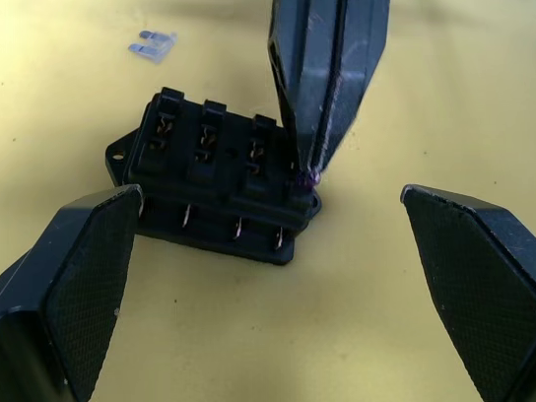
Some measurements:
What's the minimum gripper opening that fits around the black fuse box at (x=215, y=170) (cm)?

4.6 cm

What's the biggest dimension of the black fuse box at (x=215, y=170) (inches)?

3.1 in

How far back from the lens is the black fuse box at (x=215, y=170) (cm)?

12.1 cm

